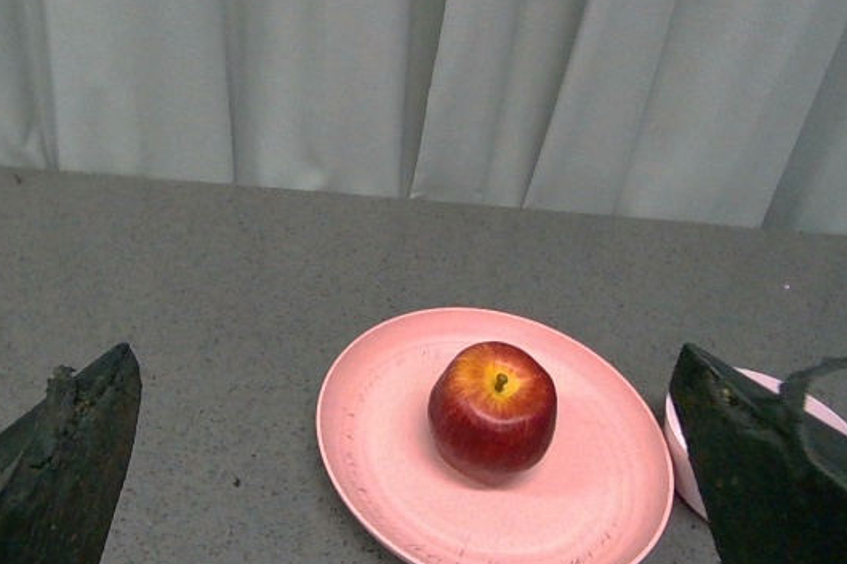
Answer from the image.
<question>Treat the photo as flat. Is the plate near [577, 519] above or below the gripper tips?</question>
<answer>below</answer>
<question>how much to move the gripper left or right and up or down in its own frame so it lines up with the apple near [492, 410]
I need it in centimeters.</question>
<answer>8 centimeters to the right, then 20 centimeters down</answer>
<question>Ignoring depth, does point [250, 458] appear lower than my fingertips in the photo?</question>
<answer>yes</answer>
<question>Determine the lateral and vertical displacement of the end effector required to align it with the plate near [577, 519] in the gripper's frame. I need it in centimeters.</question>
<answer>14 centimeters to the right, then 27 centimeters down</answer>
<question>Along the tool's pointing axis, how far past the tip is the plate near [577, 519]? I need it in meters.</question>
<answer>~0.18 meters</answer>
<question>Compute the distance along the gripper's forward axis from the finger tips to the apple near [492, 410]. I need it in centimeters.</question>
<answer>~20 centimeters</answer>
